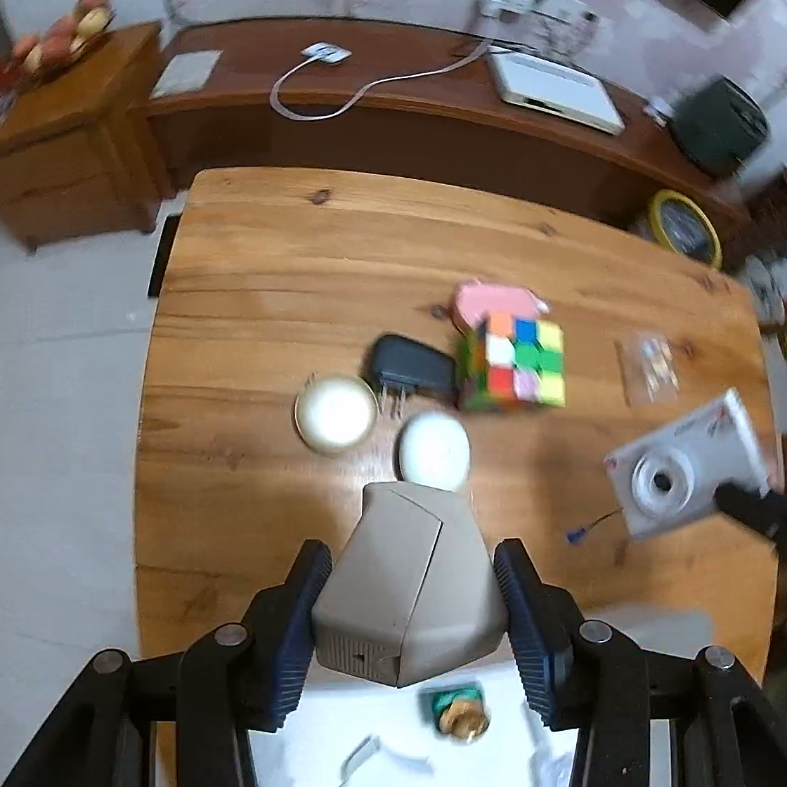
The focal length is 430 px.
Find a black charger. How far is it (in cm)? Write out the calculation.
Location: (409, 372)
Edge pixels: (365, 373), (454, 373)
Size in pixels = 454 − 365 = 89 px
Real size ≈ 5.8 cm
Distance = focal length × real size / size in pixels = 430 × 5.8 / 89 = 28.0 cm
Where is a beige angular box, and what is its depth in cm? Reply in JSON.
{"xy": [409, 589], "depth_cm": 9.3}
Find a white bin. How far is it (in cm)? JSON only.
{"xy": [409, 779], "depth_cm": 25.1}
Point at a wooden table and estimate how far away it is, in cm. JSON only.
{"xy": [268, 252], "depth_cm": 28.5}
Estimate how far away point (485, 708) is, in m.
0.233
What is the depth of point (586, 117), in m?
0.746
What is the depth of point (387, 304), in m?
0.299
